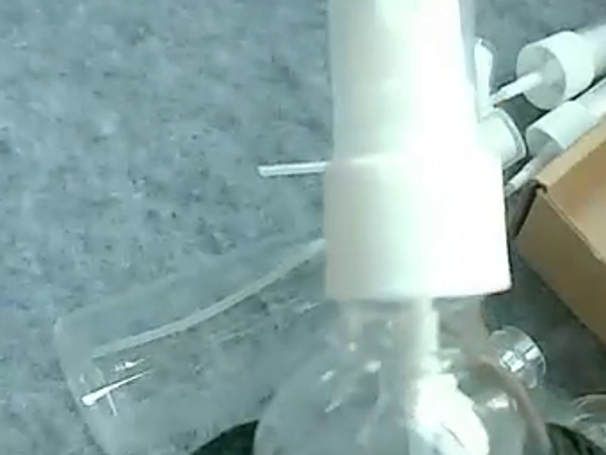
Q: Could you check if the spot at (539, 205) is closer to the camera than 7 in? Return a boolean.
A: false
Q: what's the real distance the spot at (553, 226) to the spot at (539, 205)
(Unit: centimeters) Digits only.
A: 0.8
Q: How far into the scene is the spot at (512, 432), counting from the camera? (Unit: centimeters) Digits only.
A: 10.5
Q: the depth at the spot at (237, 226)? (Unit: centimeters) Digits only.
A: 26.6
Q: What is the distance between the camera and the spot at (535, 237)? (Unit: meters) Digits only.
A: 0.240
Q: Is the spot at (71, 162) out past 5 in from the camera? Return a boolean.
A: true
